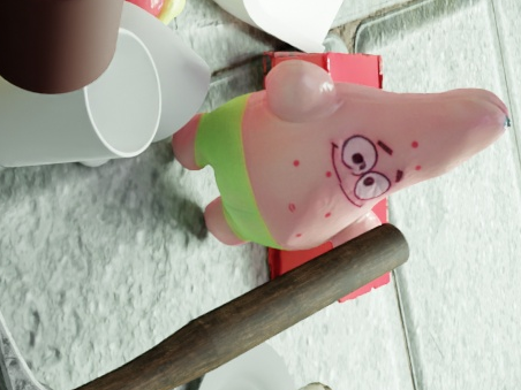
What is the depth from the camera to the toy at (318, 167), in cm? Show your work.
Edge pixels: (228, 245), (476, 88)
True span across the view ≈ 20.6 cm
Apparent span = sqrt((476 - 228)^2 + (245 - 88)^2) = 294 px
Focal length ≈ 1060 px
Depth = focal length * true span / apparent span = 1060 * 20.6 / 294 = 74.3 cm
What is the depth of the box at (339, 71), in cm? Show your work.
Edge pixels: (339, 53), (344, 300)
True span across the view ≈ 24.2 cm
Apparent span = sqrt((344 - 339)^2 + (300 - 53)^2) = 247 px
Depth = focal length * true span / apparent span = 1060 * 24.2 / 247 = 103.9 cm
